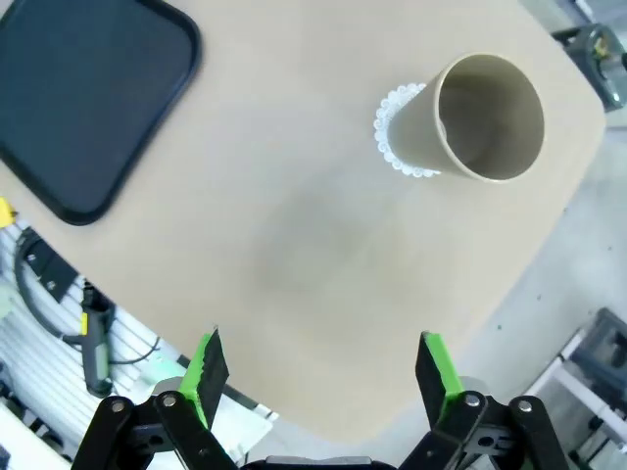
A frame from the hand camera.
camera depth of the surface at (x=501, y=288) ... 387 millimetres
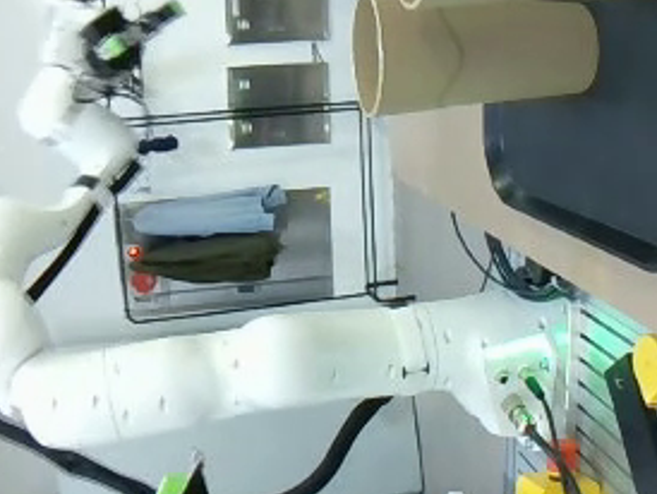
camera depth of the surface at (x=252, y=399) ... 958 millimetres
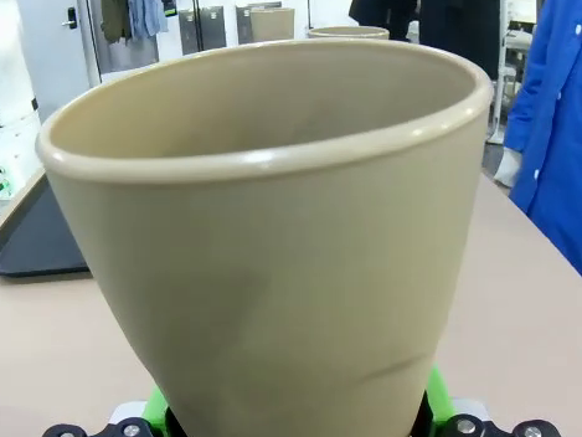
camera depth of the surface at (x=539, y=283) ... 313 millimetres
